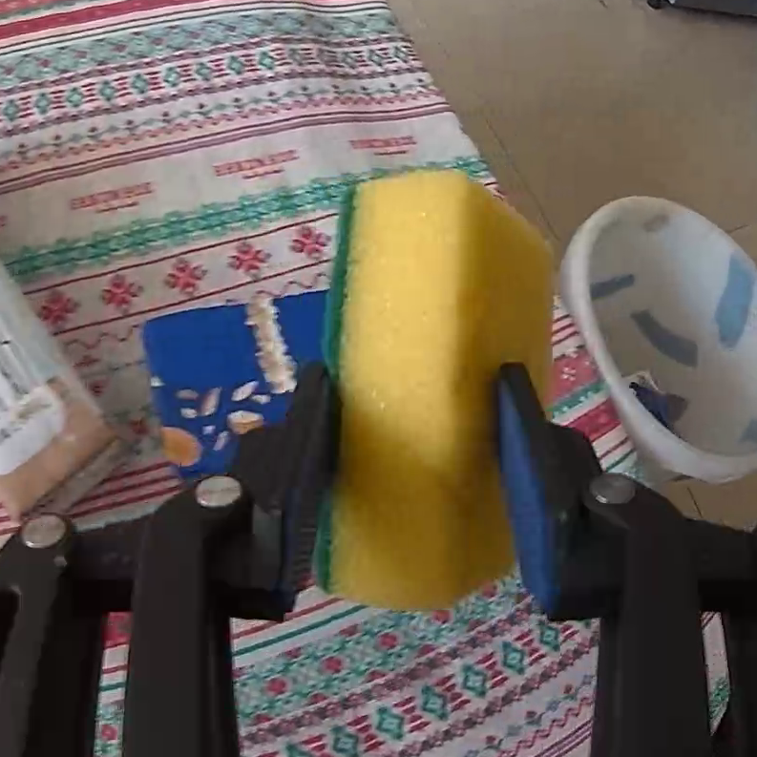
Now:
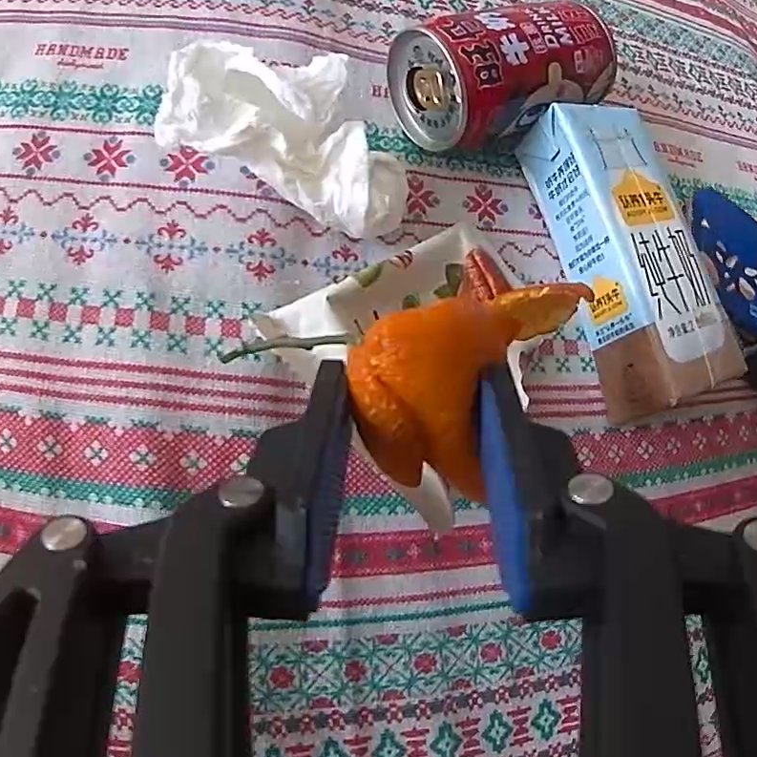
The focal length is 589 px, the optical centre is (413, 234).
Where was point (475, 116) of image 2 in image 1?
out of view
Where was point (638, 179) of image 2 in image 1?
out of view
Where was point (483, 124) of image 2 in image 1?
out of view
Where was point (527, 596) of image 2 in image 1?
on the gripper
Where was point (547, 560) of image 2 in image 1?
on the gripper
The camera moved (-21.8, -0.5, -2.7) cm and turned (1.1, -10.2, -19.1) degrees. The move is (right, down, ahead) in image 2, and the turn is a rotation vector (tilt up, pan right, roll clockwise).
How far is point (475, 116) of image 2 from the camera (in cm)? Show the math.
Match in image 1: out of view, so can't triangulate
Depth by eye ≈ 20.0 cm
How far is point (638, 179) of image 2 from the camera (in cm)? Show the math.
Match in image 1: out of view, so can't triangulate
Depth by eye ≈ 20.8 cm
